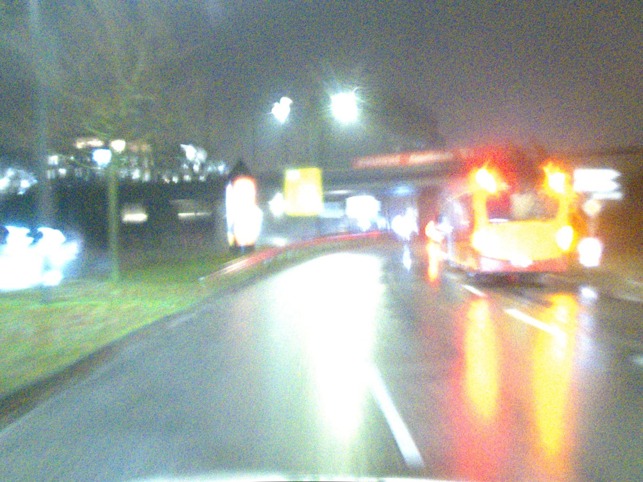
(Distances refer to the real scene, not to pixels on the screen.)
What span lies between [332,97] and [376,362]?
1538 inches

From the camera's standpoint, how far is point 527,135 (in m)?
54.3

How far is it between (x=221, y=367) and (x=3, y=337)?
10.7 ft

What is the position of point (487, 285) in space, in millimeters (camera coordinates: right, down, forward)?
(4634, 1194, 18302)

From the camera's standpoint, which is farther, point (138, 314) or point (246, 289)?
point (246, 289)

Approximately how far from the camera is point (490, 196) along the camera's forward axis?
18370mm

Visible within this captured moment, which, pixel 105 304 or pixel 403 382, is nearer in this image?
pixel 403 382

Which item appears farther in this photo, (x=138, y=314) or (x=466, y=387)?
(x=138, y=314)

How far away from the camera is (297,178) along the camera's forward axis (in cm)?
4616

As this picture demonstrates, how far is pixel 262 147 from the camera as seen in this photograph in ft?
150

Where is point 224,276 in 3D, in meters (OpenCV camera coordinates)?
(-2.79, 0.99, 18.68)

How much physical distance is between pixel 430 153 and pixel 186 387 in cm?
5521

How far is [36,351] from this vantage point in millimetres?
7436

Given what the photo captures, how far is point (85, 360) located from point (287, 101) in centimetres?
3962

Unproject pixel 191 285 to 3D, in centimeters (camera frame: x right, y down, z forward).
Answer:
(-322, 105, 1602)

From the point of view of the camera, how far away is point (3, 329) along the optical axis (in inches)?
362

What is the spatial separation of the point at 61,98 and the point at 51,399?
1280cm

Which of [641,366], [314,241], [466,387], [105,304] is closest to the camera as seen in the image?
[466,387]

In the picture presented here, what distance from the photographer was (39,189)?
12197 mm

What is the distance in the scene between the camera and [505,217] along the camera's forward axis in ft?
60.4

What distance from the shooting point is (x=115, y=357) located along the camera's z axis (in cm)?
767

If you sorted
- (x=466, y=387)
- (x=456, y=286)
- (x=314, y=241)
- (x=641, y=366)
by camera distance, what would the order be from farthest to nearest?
(x=314, y=241) > (x=456, y=286) > (x=641, y=366) > (x=466, y=387)

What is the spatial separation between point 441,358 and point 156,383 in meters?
3.44
